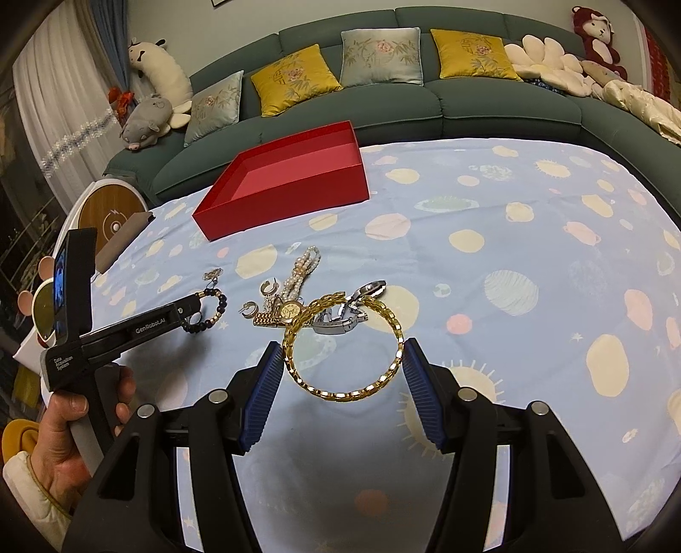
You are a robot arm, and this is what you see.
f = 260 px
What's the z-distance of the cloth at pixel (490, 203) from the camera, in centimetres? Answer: Roughly 25.8 cm from the viewpoint.
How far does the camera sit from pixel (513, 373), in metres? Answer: 0.137 m, roughly.
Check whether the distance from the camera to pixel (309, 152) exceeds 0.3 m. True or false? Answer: true
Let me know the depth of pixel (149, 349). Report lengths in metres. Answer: 0.233 m, roughly.
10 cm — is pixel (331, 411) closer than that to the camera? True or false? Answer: false
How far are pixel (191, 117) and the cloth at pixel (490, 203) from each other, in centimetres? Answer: My estimate is 166.2 cm.
